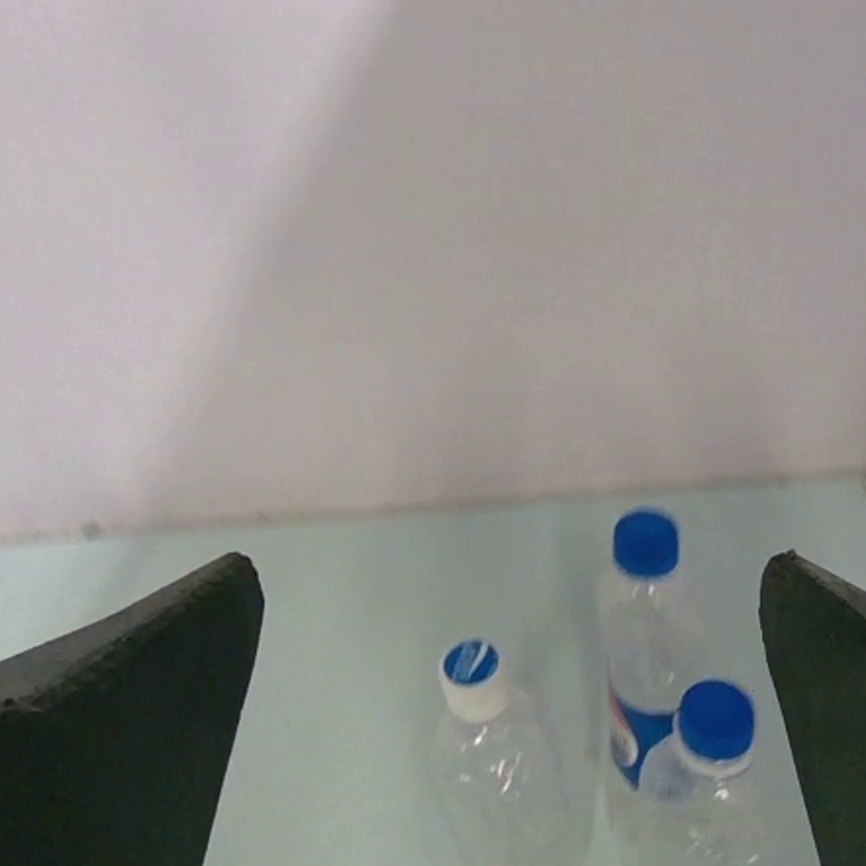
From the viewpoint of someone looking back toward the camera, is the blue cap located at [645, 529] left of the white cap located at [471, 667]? Yes
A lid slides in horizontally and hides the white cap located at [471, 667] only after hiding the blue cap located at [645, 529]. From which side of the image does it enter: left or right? Right
